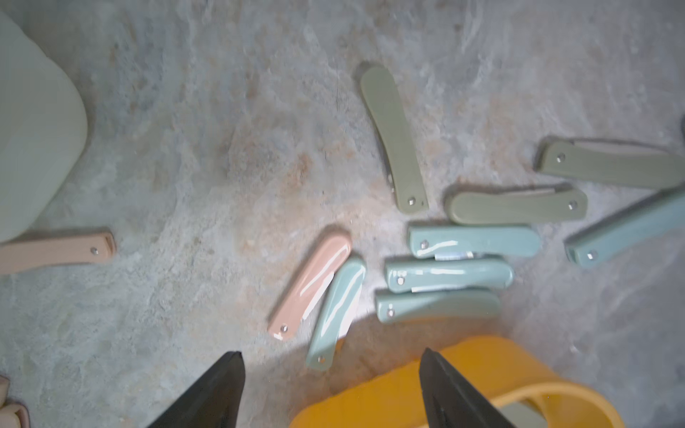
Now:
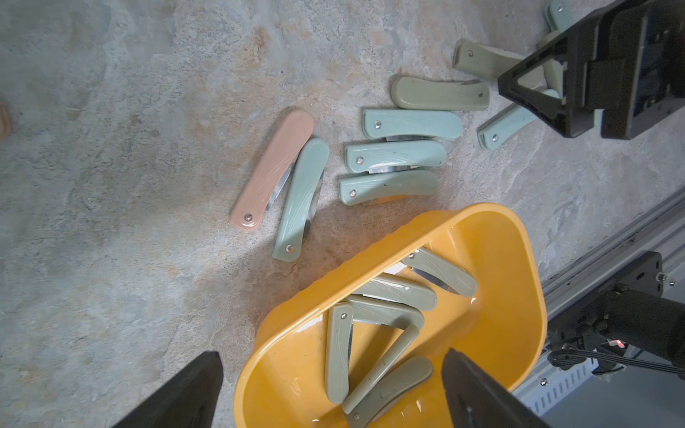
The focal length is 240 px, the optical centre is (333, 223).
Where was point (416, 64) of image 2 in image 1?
[481, 171]
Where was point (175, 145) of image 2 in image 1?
[226, 261]
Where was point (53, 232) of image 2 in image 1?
[140, 323]
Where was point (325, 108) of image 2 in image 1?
[366, 224]
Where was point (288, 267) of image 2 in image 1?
[320, 372]
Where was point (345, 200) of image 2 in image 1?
[381, 319]
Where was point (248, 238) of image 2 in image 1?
[284, 341]
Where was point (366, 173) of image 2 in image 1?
[408, 292]
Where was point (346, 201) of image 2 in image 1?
[382, 320]
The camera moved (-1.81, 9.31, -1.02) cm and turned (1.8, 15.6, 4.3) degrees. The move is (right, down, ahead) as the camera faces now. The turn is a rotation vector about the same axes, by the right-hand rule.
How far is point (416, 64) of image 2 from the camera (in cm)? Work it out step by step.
In image 1: (481, 171)
Lens distortion: small, but non-square pixels can throw off triangulation
Depth by eye ≈ 20.6 cm
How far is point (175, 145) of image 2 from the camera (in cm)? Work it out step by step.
In image 1: (226, 261)
Lens distortion: small
With the camera's turn undone = (226, 261) rotated by (-1.8, -15.6, -4.3) degrees = (138, 289)
Parallax in y = 289 - 145 = 144 px
Pixels from centre = 289 - 223 = 66 px
Depth = (focal length · move down - pixels from centre · move ahead) / parallax = (240 · 9.31 - 66 · (-1.02)) / 144 = (2234.4 - (-67.32)) / 144 = 2301.72 / 144 = 16.0 cm
